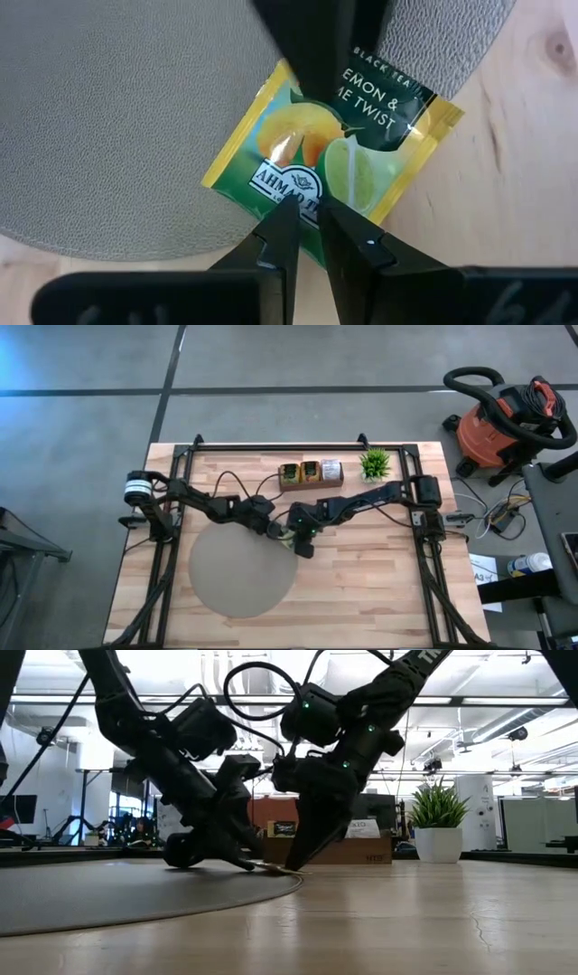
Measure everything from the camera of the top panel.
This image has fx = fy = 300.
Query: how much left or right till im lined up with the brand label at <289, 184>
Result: left: 1.0 cm
